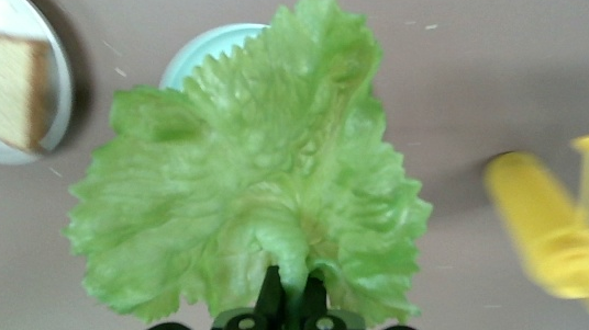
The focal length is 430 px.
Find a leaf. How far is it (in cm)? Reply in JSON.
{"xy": [253, 204], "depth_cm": 15.1}
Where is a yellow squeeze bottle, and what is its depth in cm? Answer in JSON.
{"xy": [552, 226], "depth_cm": 27.0}
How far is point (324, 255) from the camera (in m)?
0.15
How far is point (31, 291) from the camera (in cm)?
55.0
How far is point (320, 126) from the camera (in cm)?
15.2
